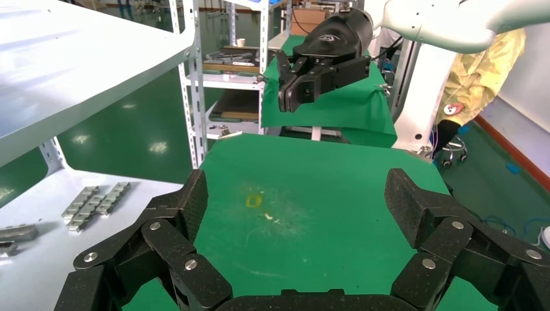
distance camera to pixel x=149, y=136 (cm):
242.8
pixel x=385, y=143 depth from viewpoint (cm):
138.6
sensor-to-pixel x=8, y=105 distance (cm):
30.8
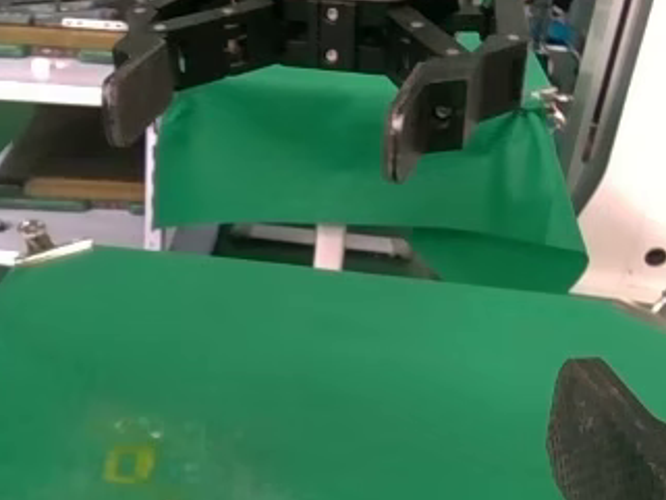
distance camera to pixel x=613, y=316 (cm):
82.9
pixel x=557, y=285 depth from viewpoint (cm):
145.3
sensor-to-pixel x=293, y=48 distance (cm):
34.6
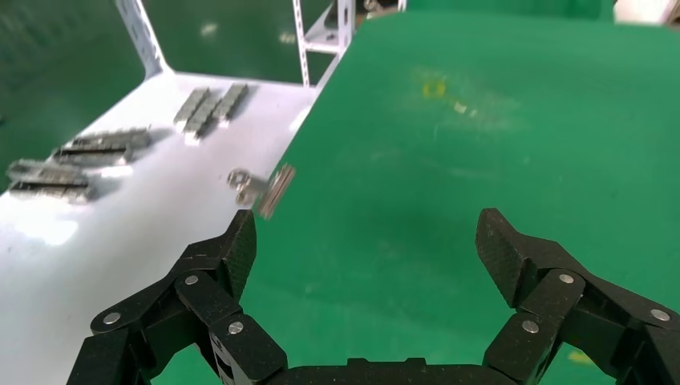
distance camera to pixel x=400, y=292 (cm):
29.4
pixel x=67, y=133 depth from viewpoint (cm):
191.9
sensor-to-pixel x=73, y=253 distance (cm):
46.0
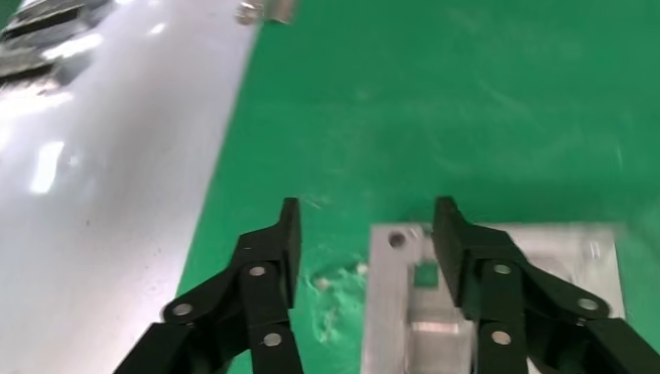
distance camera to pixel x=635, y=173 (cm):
21.3
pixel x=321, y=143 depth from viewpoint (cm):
26.5
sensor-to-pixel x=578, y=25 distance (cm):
25.8
